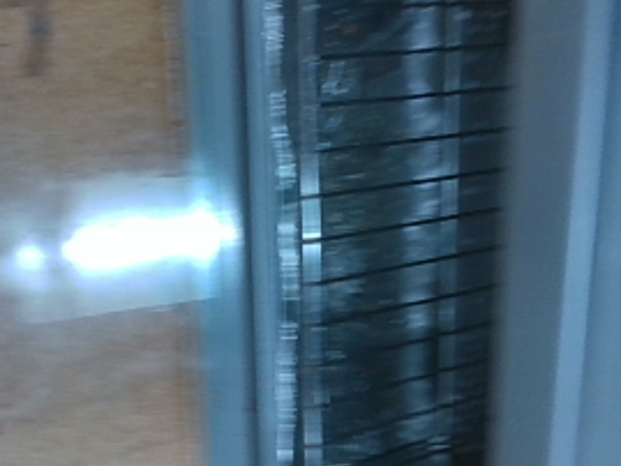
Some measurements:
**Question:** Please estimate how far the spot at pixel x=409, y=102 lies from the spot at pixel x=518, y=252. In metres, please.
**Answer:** Roughly 0.185 metres

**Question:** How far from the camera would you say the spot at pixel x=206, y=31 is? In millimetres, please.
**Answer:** Roughly 313 millimetres

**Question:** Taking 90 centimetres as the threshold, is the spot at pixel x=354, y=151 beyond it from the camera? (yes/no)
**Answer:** No

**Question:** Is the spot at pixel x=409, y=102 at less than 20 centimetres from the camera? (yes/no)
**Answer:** No

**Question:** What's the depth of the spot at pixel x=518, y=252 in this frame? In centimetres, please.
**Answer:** Roughly 20.2 centimetres

